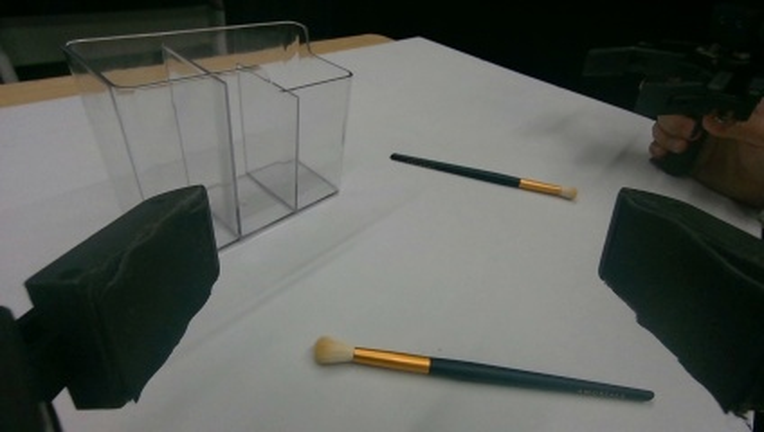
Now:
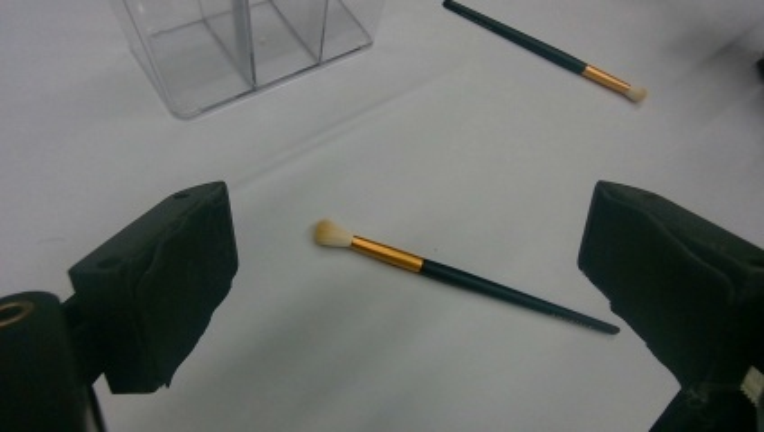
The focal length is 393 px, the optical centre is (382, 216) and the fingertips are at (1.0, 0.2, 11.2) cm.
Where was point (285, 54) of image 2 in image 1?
[264, 209]
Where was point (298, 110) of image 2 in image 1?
[281, 251]
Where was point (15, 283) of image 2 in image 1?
out of view
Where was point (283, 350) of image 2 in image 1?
out of view
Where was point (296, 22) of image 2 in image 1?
[272, 185]
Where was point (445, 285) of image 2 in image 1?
[459, 382]
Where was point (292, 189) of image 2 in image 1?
[286, 316]
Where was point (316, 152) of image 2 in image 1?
[304, 280]
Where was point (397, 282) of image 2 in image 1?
[409, 389]
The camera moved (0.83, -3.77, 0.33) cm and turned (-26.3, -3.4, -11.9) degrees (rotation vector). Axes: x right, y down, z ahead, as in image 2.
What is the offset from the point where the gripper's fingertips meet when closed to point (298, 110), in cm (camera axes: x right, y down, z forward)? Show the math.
In image 1: (281, 251)
Lens distortion: small
Without the rotation = (281, 251) rotated by (26.3, 3.4, 11.9) degrees = (313, 44)
Shift in y = 44 - 110 = -66 px
Pixels from centre = 44 - 216 = -172 px
Depth = (focal length · move down - pixels from centre · move ahead) / shift = (393 · (-3.77) - (-172) · 0.33) / (-66) = (-1481.61 - (-56.76)) / (-66) = -1424.85 / (-66) = 21.6 cm
Right of the camera = (x - centre x) · depth / focal length = (298 - 382) · 21.6 / 393 = -4.6 cm
Down from the camera = (y - centre y) · depth / focal length = (110 - 216) · 21.6 / 393 = -5.8 cm
Offset = (right, down, depth) - fingertips = (-4.6, -5.8, 21.6) - (1.0, 0.2, 11.2) = (-5.6, -6.0, 10.4) cm
Between the fingers? no
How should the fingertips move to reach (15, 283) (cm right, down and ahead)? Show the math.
In image 1: out of view, so can't triangulate
Estimated depth ≈ 15.4 cm
Right of the camera = (x - centre x) · depth / focal length = (15 - 382) · 15.4 / 393 = -14.4 cm
Down from the camera = (y - centre y) · depth / focal length = (283 - 216) · 15.4 / 393 = 2.6 cm
Offset = (right, down, depth) - fingertips = (-14.4, 2.6, 15.4) - (1.0, 0.2, 11.2) = (-15.4, 2.4, 4.2) cm
Between the fingers? no
